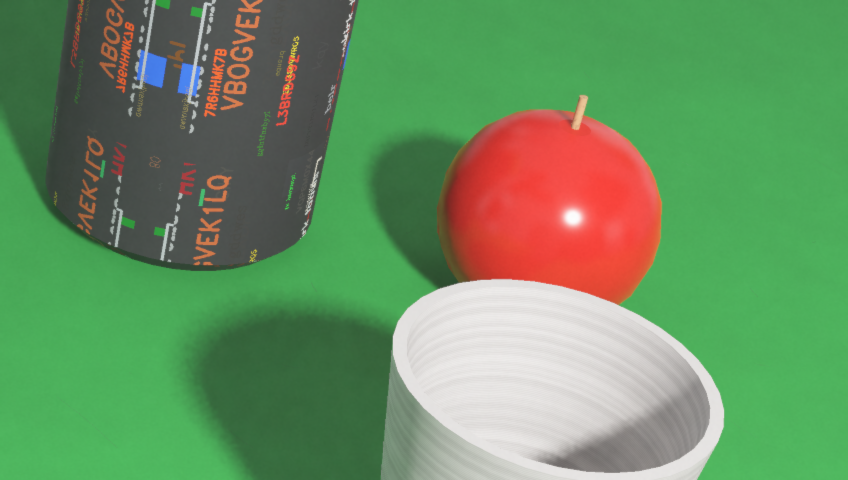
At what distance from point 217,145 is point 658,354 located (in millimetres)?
161

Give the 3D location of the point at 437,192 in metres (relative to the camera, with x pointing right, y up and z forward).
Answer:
(0.004, 0.016, 0.631)

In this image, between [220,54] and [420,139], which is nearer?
[220,54]

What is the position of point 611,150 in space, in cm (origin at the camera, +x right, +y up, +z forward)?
(5.4, 2.6, 54.8)

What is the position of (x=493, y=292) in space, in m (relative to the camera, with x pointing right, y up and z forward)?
(0.016, -0.012, 0.427)

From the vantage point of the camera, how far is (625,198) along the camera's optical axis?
0.541m

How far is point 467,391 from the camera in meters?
0.435

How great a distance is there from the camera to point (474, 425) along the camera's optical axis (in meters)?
0.441

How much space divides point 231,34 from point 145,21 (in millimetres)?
24

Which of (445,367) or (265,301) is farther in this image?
(265,301)

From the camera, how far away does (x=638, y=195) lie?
54.6 cm

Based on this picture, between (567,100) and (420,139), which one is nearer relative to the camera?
(420,139)

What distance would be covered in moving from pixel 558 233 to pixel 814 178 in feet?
0.656

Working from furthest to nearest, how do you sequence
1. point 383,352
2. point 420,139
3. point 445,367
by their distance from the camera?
point 420,139 → point 383,352 → point 445,367

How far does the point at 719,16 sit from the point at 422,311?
0.443 metres

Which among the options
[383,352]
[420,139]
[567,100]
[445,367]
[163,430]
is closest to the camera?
[445,367]

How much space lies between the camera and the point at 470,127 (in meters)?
0.677

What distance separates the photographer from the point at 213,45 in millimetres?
513

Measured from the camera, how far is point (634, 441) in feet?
1.410

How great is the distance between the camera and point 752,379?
57.3 cm

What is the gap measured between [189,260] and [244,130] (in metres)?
0.045

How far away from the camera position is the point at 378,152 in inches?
25.43
